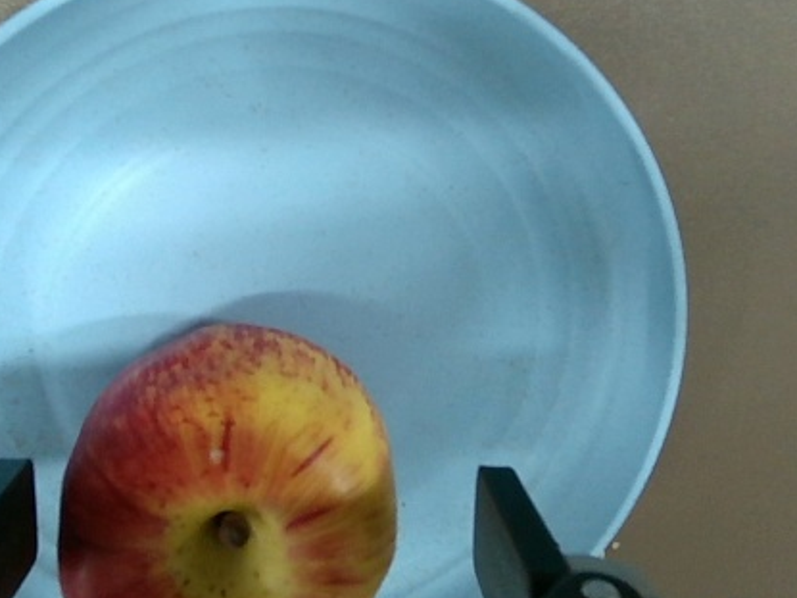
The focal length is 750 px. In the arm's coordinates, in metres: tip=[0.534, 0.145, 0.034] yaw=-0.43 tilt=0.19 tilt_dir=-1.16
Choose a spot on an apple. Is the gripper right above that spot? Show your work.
Apple: at (227, 512)
Where the gripper would land: (257, 509)
Offset right in the picture ~ -0.007 m
Offset up in the picture ~ 0.012 m
Picture right, in the arm's axes = (cos(yaw), sin(yaw)) = (cos(-0.43), sin(-0.43)) = (0.909, -0.417)
Picture up, in the arm's axes = (-sin(yaw), cos(yaw)) = (0.417, 0.909)
Move = offset right * picture right + offset up * picture up = -0.007 * (0.909, -0.417) + 0.012 * (0.417, 0.909) = (-0.001, 0.014) m
Goal = tip + move = (0.534, 0.145) + (-0.001, 0.014) = (0.533, 0.159) m
Length of the move = sqrt((-0.001)**2 + 0.014**2) = 0.014 m
Lined up (within 0.02 m)? 0.014 < 0.02, so yes
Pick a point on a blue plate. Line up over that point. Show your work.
Blue plate: at (321, 137)
Where the gripper would land: (257, 509)
Offset right in the picture ~ 0.021 m
Offset up in the picture ~ 0.078 m
Picture right, in the arm's axes = (cos(yaw), sin(yaw)) = (cos(-0.43), sin(-0.43)) = (0.909, -0.417)
Picture up, in the arm's axes = (-sin(yaw), cos(yaw)) = (0.417, 0.909)
Move = offset right * picture right + offset up * picture up = 0.021 * (0.909, -0.417) + 0.078 * (0.417, 0.909) = (0.052, 0.062) m
Goal = tip + move = (0.534, 0.145) + (0.052, 0.062) = (0.586, 0.207) m
Length of the move = sqrt(0.052**2 + 0.062**2) = 0.081 m
Lined up already (within 0.02 m)? 0.081 >= 0.02, so no
